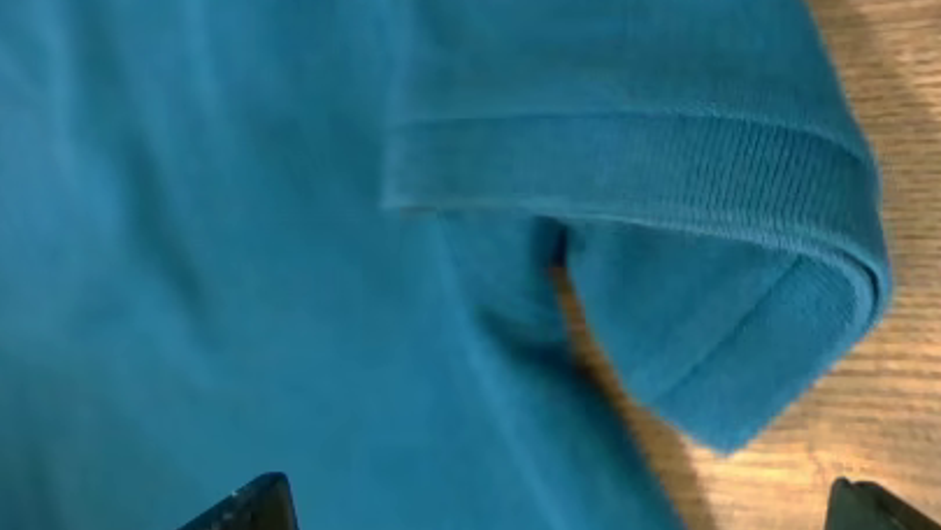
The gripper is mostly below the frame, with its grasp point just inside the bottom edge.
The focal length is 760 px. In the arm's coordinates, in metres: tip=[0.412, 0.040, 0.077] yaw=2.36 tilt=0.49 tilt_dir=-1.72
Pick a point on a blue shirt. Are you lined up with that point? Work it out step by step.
Blue shirt: pixel (293, 75)
Going straight down, the gripper lands at: (670, 397)
Error right in the picture ~ -0.108 m
Error up in the picture ~ 0.073 m
Picture right, in the arm's axes = (cos(yaw), sin(yaw)) = (cos(2.36), sin(2.36)) = (-0.710, 0.704)
Picture up, in the arm's axes = (-sin(yaw), cos(yaw)) = (-0.704, -0.710)
Move = error right * picture right + error up * picture up = -0.108 * (-0.710, 0.704) + 0.073 * (-0.704, -0.710) = (0.025, -0.128) m
Goal = tip + move = (0.412, 0.040) + (0.025, -0.128) = (0.437, -0.088) m
Length of the move = sqrt(0.025**2 + (-0.128)**2) = 0.130 m
Lined up (within 0.02 m)? 0.130 >= 0.02, so no
